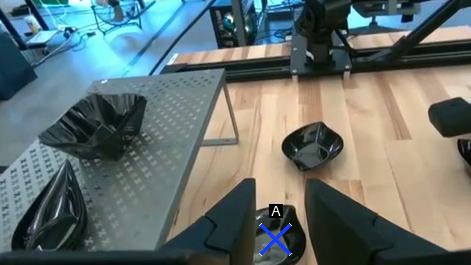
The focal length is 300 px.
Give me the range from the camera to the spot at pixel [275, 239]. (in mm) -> 346
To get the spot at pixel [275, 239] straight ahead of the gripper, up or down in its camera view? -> down
